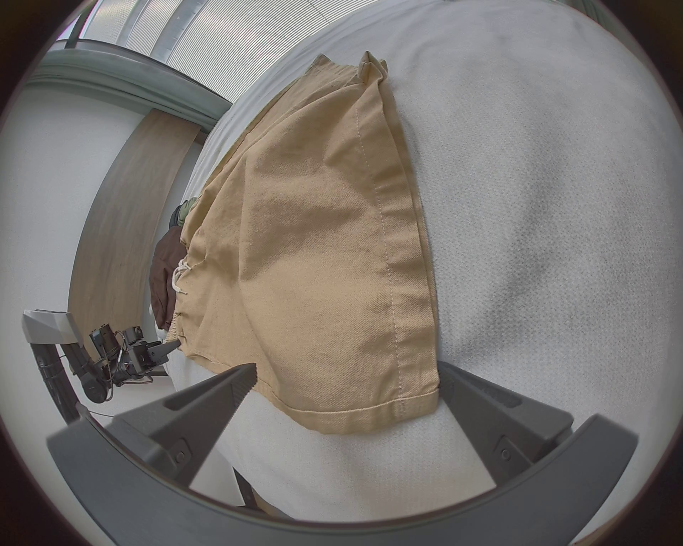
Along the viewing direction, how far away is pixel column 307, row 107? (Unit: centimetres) The camera is 11.0 centimetres from pixel column 307, row 107.
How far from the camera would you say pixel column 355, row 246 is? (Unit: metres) Its depth is about 0.104 metres.
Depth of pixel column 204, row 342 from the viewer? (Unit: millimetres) Around 223 millimetres.
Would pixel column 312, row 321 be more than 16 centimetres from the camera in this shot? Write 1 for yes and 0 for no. 0
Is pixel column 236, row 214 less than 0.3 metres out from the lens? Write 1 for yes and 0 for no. 1
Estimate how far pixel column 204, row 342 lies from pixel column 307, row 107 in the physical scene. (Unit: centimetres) Around 30.8 centimetres.
